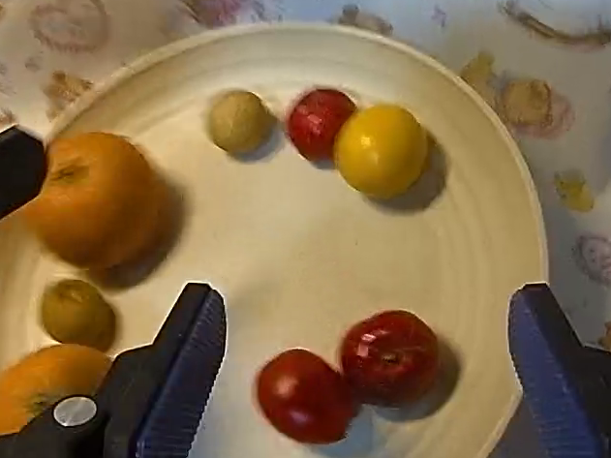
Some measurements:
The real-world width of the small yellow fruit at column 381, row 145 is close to 2.9 cm.
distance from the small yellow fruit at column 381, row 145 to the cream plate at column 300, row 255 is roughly 4.4 cm
